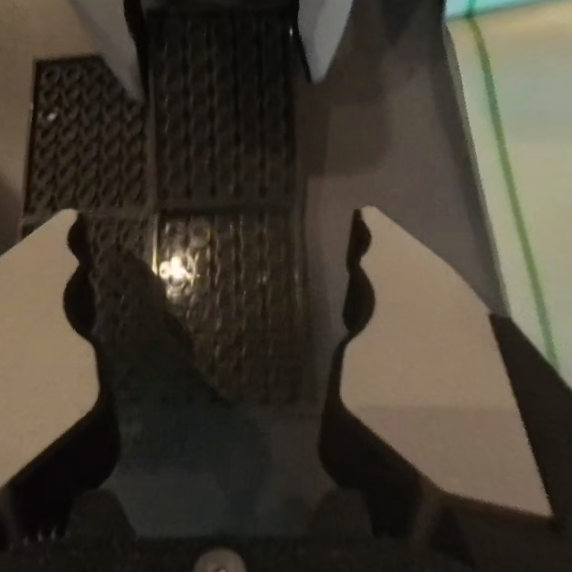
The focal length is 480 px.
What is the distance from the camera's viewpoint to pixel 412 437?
0.239 ft

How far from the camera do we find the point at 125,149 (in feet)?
0.517

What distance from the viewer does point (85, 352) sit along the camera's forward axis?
78 millimetres

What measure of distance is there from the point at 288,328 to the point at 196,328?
1.15 inches

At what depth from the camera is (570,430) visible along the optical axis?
77 millimetres

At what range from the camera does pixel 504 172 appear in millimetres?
160

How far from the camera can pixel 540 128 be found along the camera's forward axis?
160mm

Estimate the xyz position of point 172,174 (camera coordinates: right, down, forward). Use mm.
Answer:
(-39, -39, 155)

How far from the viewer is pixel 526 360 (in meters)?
0.087

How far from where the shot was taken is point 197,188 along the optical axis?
156 mm

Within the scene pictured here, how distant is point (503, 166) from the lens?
160 millimetres

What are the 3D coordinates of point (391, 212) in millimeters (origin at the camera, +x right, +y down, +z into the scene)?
(33, -26, 164)

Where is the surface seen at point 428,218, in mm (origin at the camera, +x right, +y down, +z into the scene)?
(45, -24, 164)
